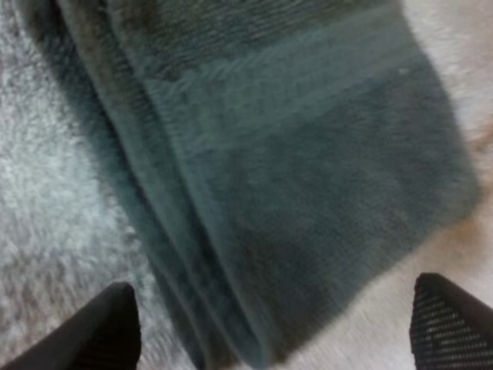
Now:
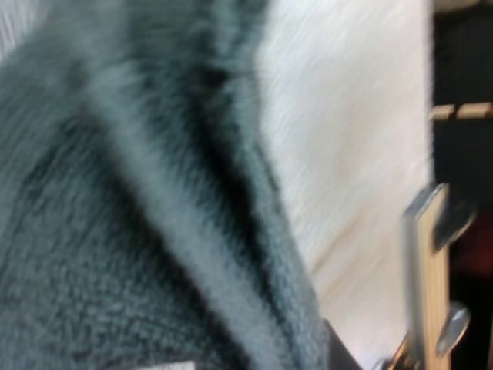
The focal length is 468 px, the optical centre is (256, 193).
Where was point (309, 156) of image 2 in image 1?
[469, 31]
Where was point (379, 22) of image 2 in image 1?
out of view
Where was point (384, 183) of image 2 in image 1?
out of view
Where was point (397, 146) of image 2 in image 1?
out of view
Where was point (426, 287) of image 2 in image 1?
out of view
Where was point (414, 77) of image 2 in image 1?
out of view
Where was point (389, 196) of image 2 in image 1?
out of view
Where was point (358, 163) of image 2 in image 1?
out of view
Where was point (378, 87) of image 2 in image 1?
out of view
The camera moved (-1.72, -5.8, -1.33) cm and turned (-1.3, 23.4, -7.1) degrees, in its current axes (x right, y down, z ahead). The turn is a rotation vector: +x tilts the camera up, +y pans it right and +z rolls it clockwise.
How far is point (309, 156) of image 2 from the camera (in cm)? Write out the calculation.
Match in image 1: (469, 31)
Lens distortion: small
Corrected for the turn = (469, 31) rotated by (1.3, -23.4, 7.1) degrees = (283, 49)
Shift in y = 49 - 156 = -107 px
Pixels from centre = 49 - 193 = -144 px
Depth = (focal length * move down - pixels from centre * move ahead) / shift = (468 * (-5.8) - (-144) * (-1.33)) / (-107) = (-2714.4 - 191.52) / (-107) = -2905.92 / (-107) = 27.2 cm
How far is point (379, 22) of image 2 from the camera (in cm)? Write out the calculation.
Match in image 1: out of view, so can't triangulate
Depth ≈ 32.8 cm
